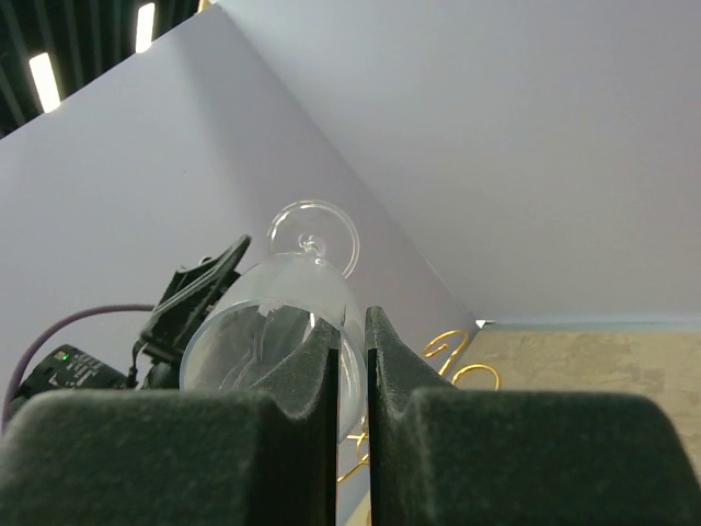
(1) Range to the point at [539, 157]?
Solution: 64.2 cm
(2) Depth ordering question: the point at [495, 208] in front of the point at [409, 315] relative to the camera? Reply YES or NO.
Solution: YES
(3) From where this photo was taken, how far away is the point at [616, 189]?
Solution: 59.7 cm
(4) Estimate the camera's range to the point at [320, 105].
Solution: 89.5 cm
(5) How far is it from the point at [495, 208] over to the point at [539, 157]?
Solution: 14.8 cm
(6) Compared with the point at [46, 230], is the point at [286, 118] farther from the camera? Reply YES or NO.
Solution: YES
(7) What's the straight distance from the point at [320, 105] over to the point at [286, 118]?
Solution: 8.2 cm
